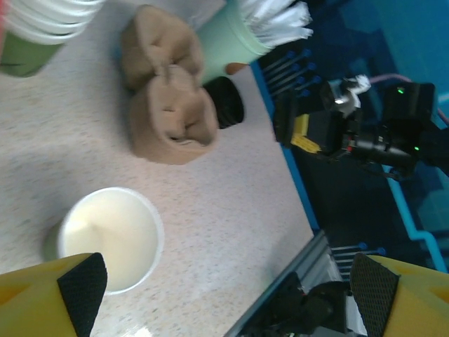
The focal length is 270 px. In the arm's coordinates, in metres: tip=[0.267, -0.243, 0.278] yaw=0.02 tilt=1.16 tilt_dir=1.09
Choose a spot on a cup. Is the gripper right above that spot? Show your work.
Cup: at (114, 222)
Going straight down, the gripper lands at: (22, 288)
Offset right in the image ~ 0.054 m
Offset up in the image ~ 0.066 m
Image right, in the arm's axes = (cos(yaw), sin(yaw)) = (cos(0.02), sin(0.02)) = (1.000, 0.020)
Image up, in the arm's axes = (-sin(yaw), cos(yaw)) = (-0.020, 1.000)
Move = offset right * image right + offset up * image up = 0.054 * (1.000, 0.020) + 0.066 * (-0.020, 1.000) = (0.053, 0.067) m
Goal = tip + move = (0.267, -0.243) + (0.053, 0.067) = (0.320, -0.176) m
Distance to move = sqrt(0.053**2 + 0.067**2) = 0.085 m
Lined up (within 0.02 m)? 0.085 >= 0.02, so no
